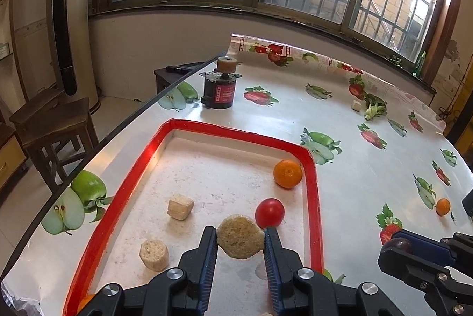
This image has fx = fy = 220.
To decrease the gap between the orange at (287, 172) and the beige round chunk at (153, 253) by moving only the orange at (287, 172), do I sweep it right or left in the image?
left

If the orange at (287, 172) were shoved straight away from the beige round chunk, which way would it slide in the camera's view, right or left?
right

If the photo were flipped upside down, which of the orange at (287, 172) or the beige round chunk would end up nearer the top edge?
the beige round chunk

With only the camera's flash as light, would the beige round chunk receive less flash light than the orange at (287, 172)?
no

If I tell someone to run a cable straight from the camera to one object, which needs less cable, the beige round chunk or the orange at (287, 172)?
the beige round chunk

